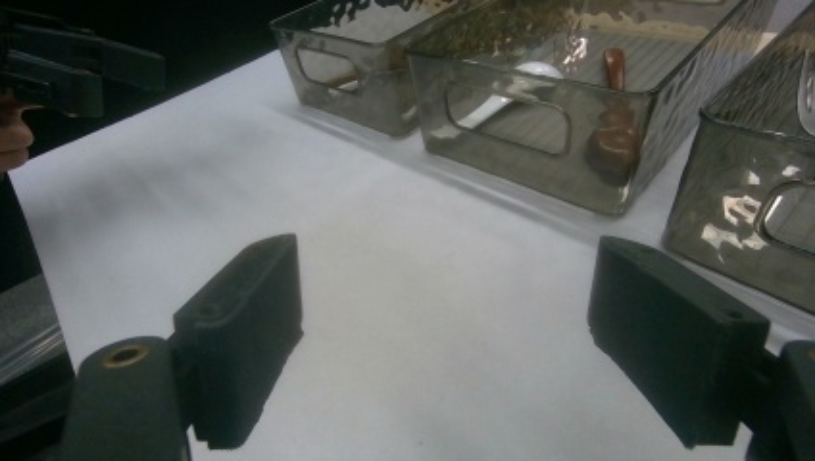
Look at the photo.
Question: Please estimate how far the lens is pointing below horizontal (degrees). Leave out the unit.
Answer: 43

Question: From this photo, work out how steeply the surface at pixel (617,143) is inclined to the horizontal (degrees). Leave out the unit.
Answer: 89

